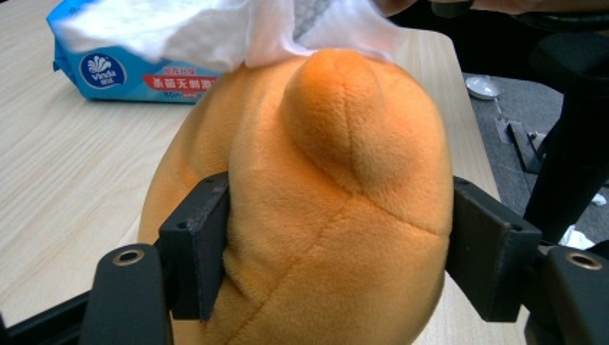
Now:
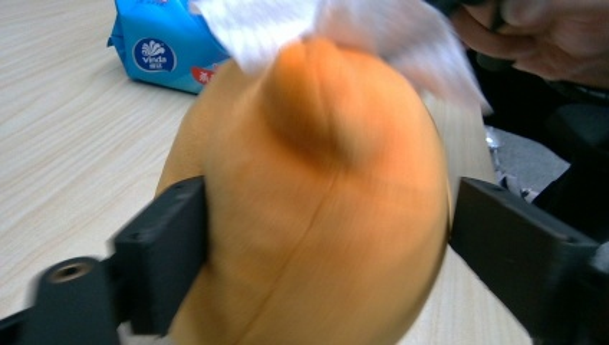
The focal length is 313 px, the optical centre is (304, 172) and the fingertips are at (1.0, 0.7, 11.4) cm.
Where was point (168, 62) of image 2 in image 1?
[118, 75]
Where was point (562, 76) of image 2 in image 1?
[526, 8]
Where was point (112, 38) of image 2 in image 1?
[57, 61]
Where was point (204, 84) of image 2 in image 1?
[161, 90]
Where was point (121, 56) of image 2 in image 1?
[71, 78]
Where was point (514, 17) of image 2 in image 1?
out of view
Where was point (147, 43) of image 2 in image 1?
[91, 60]
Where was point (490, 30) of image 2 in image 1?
out of view
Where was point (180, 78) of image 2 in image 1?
[134, 89]
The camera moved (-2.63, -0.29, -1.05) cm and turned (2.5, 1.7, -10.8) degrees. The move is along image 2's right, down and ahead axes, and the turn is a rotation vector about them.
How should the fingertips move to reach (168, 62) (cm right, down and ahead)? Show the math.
Same point in image 1: (118, 75)
Lens distortion: small
Corrected for the turn = (118, 75) rotated by (-2.5, -1.7, 10.8) degrees = (129, 54)
Parallax in x = 129 − 168 = -39 px
Pixels from centre = 129 − 304 = -175 px
Depth = (focal length × move right − pixels from centre × move ahead) / parallax = (313 × (-2.63) − (-175) × (-1.05)) / (-39) = (-823.19 − 183.75) / (-39) = -1006.94 / (-39) = 25.8 cm
Right of the camera = (x − centre x) × depth / focal length = (168 − 304) × 25.8 / 313 = -11.2 cm
Down from the camera = (y − centre y) × depth / focal length = (62 − 172) × 25.8 / 313 = -9.1 cm
Offset = (right, down, depth) − fingertips = (-11.2, -9.1, 25.8) − (1.0, 0.7, 11.4) = (-12.2, -9.8, 14.4) cm
Between the fingers? no
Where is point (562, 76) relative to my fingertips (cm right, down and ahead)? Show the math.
Same point in image 1: (526, 8)
Lens distortion: small
Corrected for the turn = (526, 8) rotated by (-2.5, -1.7, 10.8) degrees = (533, 70)
Parallax in x = 533 − 562 = -29 px
Pixels from centre = 533 − 304 = 229 px
Depth = (focal length × move right − pixels from centre × move ahead) / parallax = (313 × (-2.63) − 229 × (-1.05)) / (-29) = (-823.19 − (-240.45)) / (-29) = -582.74 / (-29) = 20.1 cm
Right of the camera ≈ 16.8 cm
Down from the camera ≈ -6.2 cm
Offset = (right, down, depth) − fingertips = (16.8, -6.2, 20.1) − (1.0, 0.7, 11.4) = (15.8, -6.9, 8.7) cm
Between the fingers? no
